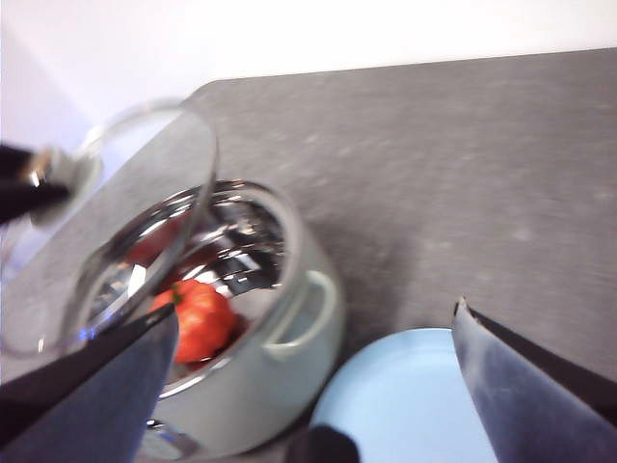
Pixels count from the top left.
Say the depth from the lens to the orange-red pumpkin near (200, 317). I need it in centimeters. 38.4cm
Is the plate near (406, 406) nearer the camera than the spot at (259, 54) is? Yes
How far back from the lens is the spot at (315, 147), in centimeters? 68.7cm
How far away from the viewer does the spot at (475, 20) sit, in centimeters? 65.0cm
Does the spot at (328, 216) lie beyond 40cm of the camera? Yes
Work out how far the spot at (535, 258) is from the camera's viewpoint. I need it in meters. 0.419m
